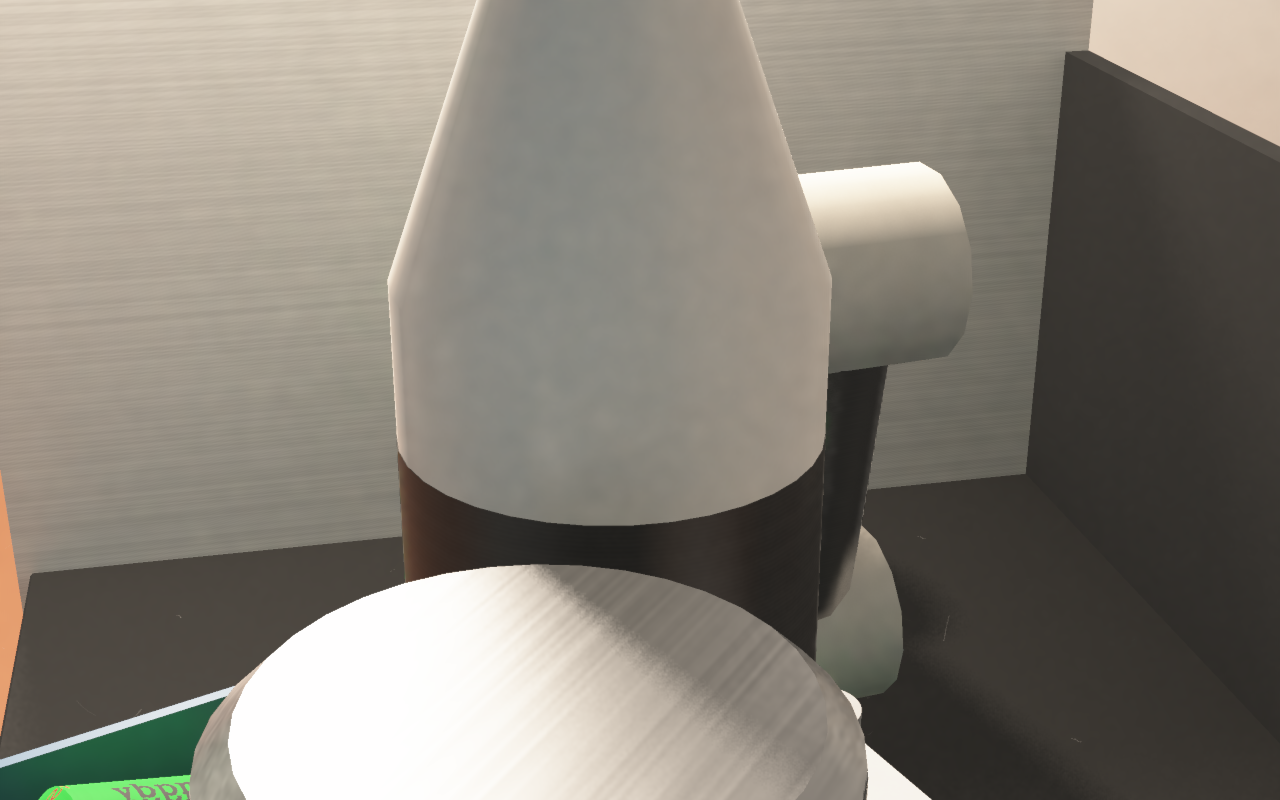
Prompt: Is the separation between the spot at 256,722 and the camera under 40 centimeters?
Response: Yes

Prompt: depth from camera for the spot at 409,402
Response: ~23.7 centimeters

Prompt: From this vantage point, how far off is the spot at 1207,418?
Response: ~128.5 centimeters

Prompt: Which of the spot at 538,44 and the spot at 344,407 is at the greater distance from the camera?
Response: The spot at 344,407

Prompt: Need to know if the spot at 251,511 is further from the camera than the spot at 818,374.
Response: Yes

